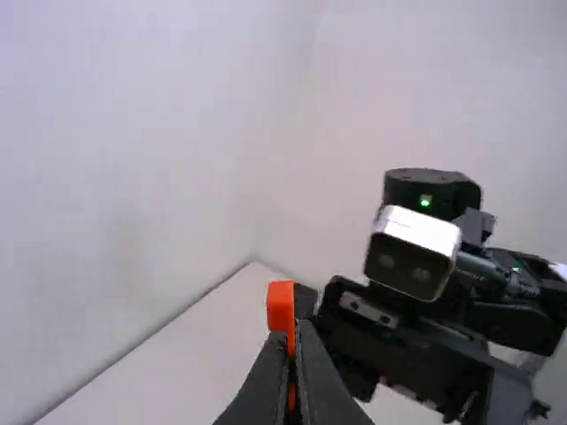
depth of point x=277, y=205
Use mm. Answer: Approx. 1036 mm
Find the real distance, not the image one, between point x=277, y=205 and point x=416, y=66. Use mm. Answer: Approx. 517 mm
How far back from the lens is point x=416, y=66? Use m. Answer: Approx. 0.810 m
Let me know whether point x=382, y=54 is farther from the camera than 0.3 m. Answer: Yes
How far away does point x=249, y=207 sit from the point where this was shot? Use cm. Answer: Approx. 93.6 cm
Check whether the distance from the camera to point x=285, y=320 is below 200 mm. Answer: Yes
